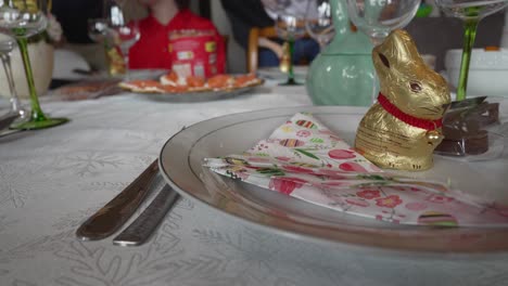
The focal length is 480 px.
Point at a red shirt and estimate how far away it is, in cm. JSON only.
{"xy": [161, 40], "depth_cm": 195.1}
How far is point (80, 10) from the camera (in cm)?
226.7
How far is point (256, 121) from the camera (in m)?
0.525
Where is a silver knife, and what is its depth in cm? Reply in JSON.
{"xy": [118, 208], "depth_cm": 38.4}
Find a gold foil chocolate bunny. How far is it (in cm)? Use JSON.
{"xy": [403, 108], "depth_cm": 43.0}
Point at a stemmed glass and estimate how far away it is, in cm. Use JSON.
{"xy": [290, 36], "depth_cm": 107.4}
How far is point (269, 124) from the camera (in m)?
0.528
